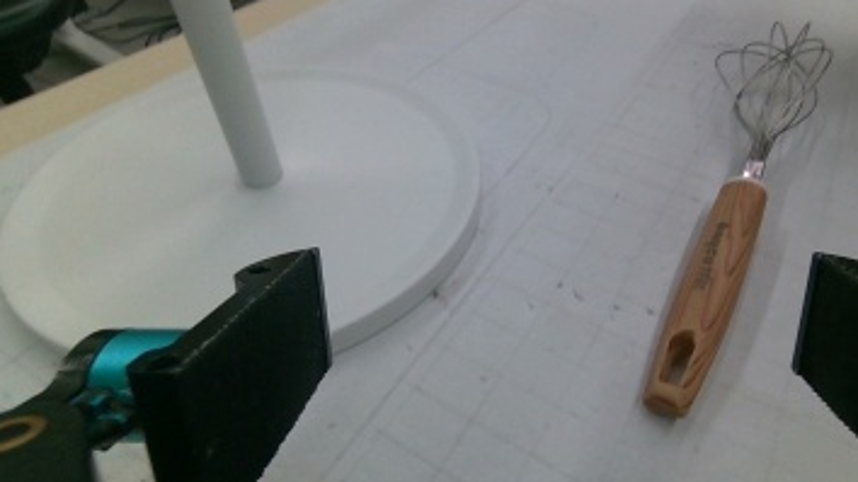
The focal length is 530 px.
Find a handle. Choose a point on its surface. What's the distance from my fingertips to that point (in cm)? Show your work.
Where the fingertips would meet: at (554, 282), depth: about 11.4 cm
Handle: at (704, 303), depth: about 20.0 cm
Ahead = object depth - fingertip depth = 20.0 - 11.4 = 8.6 cm
Right of the fingertips: about 6.4 cm
Down from the fingertips: about 1.4 cm
Total distance = sqrt(ahead^2 + right^2 + down^2) = sqrt(8.6^2 + 6.4^2 + 1.4^2) = 10.8 cm
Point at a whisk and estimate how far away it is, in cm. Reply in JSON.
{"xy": [771, 71], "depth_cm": 37.7}
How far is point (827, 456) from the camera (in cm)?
17.9
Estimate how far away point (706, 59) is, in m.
0.38
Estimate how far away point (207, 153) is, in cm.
26.3
